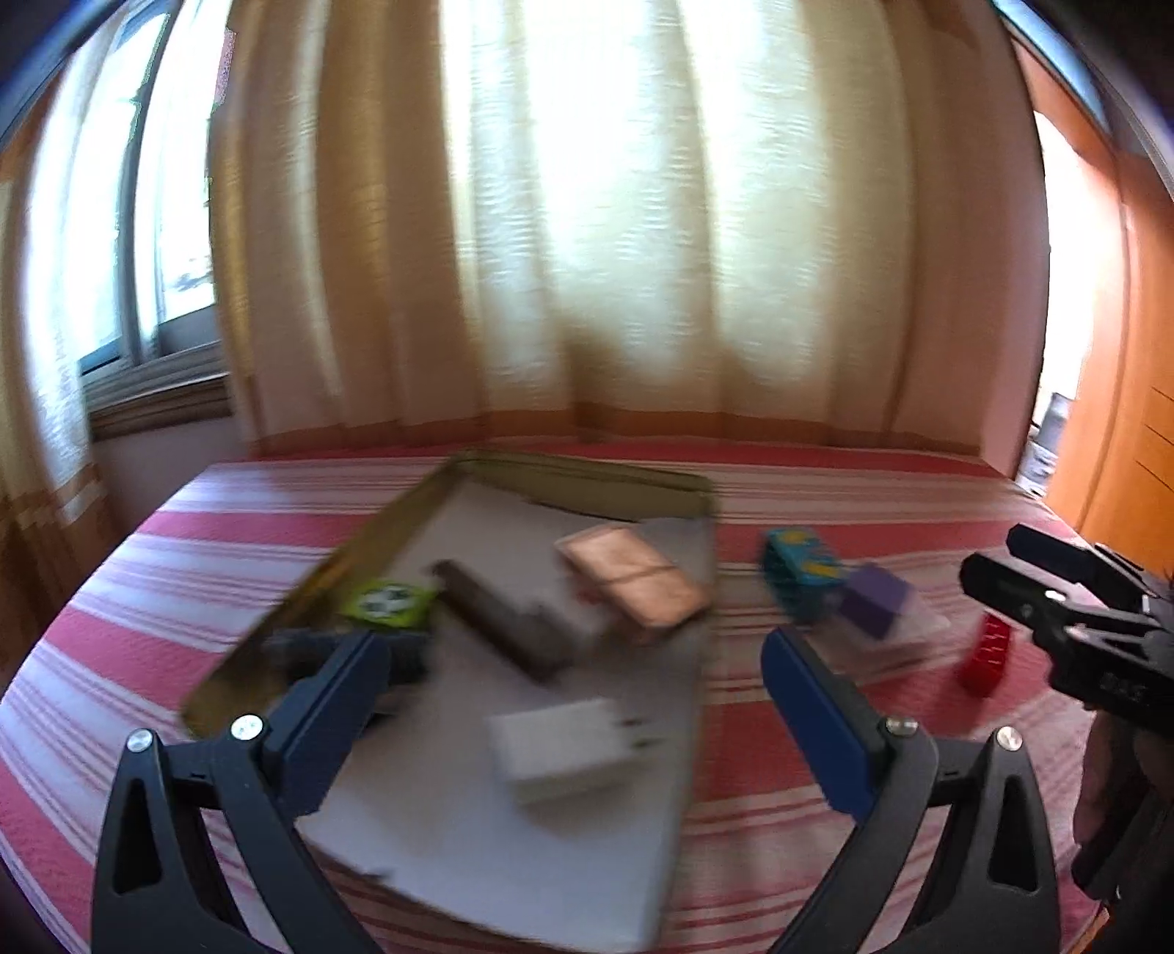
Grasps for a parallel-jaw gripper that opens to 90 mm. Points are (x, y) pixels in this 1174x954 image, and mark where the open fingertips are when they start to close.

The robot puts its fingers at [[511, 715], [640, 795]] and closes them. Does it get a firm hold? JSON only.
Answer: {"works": true}

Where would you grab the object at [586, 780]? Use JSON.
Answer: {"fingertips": [[564, 853], [598, 685]]}

